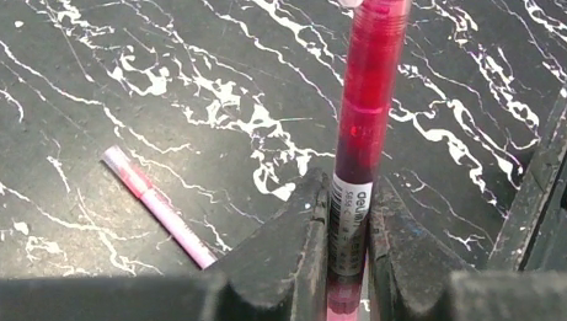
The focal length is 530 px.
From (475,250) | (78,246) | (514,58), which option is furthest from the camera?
(514,58)

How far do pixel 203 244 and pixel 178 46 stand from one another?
159mm

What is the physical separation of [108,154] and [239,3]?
0.178m

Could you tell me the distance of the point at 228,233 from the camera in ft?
1.318

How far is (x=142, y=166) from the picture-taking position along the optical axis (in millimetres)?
396

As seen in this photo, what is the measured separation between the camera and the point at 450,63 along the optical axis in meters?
0.539

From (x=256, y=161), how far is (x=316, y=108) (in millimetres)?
76

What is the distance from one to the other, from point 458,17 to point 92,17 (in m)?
0.373

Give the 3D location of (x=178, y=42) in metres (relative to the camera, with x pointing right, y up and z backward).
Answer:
(-0.083, 0.096, -0.438)

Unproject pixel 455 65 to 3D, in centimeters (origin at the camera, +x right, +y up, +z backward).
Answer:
(18.3, 10.0, -54.1)

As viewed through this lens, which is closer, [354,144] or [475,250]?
[354,144]

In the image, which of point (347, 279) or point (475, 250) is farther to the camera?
point (475, 250)

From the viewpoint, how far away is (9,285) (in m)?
0.037

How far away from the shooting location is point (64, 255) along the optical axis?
36.2cm

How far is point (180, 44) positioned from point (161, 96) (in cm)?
4.9

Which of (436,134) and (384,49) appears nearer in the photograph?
(384,49)

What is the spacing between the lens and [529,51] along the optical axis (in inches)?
23.34

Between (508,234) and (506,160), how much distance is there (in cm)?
7.6

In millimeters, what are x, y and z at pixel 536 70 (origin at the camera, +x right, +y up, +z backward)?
(297, 104, -585)

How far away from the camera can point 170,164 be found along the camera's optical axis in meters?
0.404

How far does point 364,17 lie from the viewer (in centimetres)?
9.3

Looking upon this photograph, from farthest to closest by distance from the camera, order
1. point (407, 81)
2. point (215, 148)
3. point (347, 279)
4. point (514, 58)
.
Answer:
point (514, 58) → point (407, 81) → point (215, 148) → point (347, 279)

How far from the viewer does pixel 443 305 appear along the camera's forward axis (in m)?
0.033
